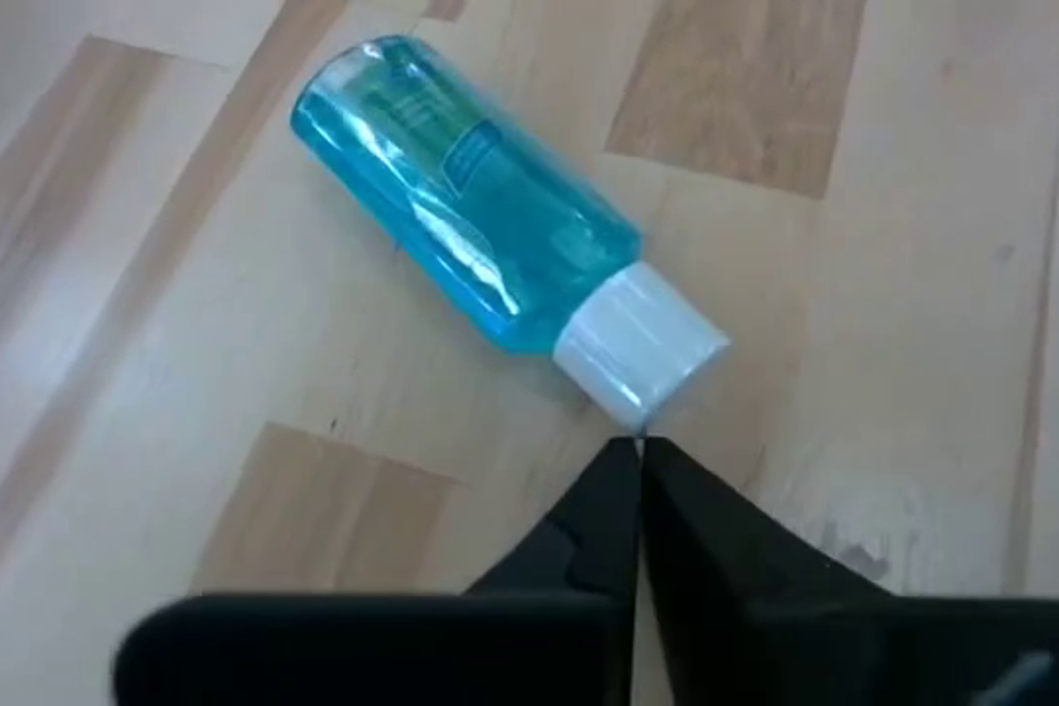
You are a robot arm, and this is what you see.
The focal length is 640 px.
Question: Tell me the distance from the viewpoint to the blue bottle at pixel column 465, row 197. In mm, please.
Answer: 105 millimetres

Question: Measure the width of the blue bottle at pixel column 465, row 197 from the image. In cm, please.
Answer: 3 centimetres

